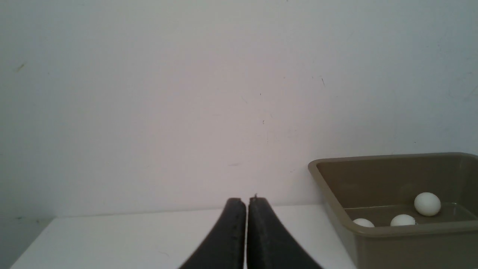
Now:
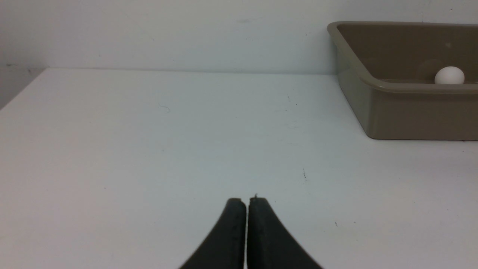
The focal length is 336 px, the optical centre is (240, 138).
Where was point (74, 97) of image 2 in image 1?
[79, 251]
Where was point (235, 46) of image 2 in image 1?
[228, 185]
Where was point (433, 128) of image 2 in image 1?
[418, 262]
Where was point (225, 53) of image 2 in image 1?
[220, 192]
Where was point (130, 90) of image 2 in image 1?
[132, 237]
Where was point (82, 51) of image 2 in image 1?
[88, 201]
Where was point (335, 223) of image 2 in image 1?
out of view
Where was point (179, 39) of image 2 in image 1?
[178, 183]
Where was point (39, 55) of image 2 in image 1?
[47, 207]
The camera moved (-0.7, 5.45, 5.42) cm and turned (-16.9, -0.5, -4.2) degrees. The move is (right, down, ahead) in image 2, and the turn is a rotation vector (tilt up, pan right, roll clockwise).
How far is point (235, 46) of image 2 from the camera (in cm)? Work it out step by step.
Same point in image 1: (228, 185)
Lens distortion: small
With the camera's turn undone = (228, 185) rotated by (16.9, 0.5, 4.2) degrees = (231, 84)
Disparity in y = 84 - 46 = 38 px
Pixels from centre = 84 - 138 = -54 px
Depth = (focal length · move down - pixels from centre · move ahead) / disparity = (336 · 5.45 - (-54) · 5.42) / 38 = (1831.2 - (-292.68)) / 38 = 2123.88 / 38 = 55.9 cm
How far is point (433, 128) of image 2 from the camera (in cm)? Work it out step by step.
Same point in image 1: (418, 262)
Lens distortion: small
With the camera's turn undone = (418, 262) rotated by (16.9, 0.5, 4.2) degrees = (404, 170)
Disparity in y = 170 - 128 = 42 px
Pixels from centre = 170 - 138 = 32 px
Depth = (focal length · move down - pixels from centre · move ahead) / disparity = (336 · 5.45 - 32 · 5.42) / 42 = (1831.2 - 173.44) / 42 = 1657.76 / 42 = 39.5 cm
